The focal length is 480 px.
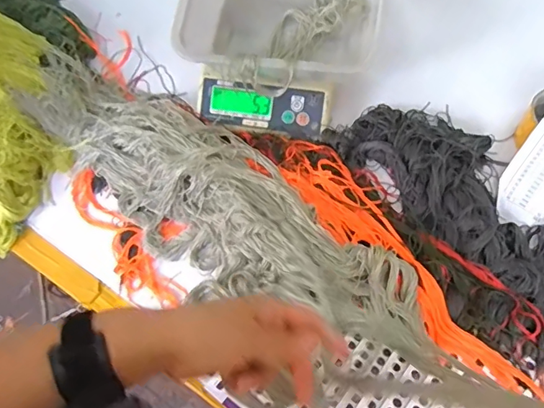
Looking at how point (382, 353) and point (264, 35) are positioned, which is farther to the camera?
point (264, 35)

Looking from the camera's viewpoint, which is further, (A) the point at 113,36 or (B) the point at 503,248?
(A) the point at 113,36

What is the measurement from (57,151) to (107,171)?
0.09 metres

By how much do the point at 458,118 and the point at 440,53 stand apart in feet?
0.41

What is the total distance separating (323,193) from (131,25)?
18.77 inches

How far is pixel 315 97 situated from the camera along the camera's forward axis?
0.70m

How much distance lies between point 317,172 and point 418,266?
0.19 meters

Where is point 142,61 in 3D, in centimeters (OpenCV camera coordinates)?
(-21.0, -23.7, 83.7)

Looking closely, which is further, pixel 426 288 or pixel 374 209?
pixel 374 209

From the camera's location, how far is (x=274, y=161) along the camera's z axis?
0.68m

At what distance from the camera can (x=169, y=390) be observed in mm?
1255

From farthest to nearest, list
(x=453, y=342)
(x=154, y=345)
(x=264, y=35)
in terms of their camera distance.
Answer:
(x=264, y=35) > (x=453, y=342) > (x=154, y=345)

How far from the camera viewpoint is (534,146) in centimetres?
61.1

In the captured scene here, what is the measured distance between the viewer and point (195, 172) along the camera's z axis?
26.61 inches

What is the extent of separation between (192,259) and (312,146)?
235 millimetres

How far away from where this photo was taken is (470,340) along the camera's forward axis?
56.1cm

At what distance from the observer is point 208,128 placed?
71.3 centimetres

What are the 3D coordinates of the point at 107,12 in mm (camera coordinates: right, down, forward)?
(-281, -335, 889)

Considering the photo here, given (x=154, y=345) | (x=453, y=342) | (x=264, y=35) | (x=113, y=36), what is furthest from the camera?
(x=113, y=36)

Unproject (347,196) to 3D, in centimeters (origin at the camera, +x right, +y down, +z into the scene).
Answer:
(10.7, -1.1, 66.1)

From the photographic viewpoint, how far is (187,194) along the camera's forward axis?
2.276 feet

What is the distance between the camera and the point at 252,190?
25.84 inches

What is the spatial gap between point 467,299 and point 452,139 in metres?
0.23
